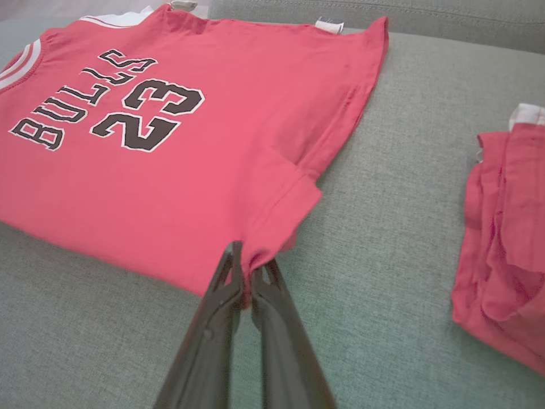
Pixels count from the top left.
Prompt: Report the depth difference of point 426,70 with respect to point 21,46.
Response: about -3 in

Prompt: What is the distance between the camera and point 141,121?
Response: about 9 in

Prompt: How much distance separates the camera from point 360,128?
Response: about 9 in

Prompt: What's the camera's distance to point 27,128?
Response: about 9 in

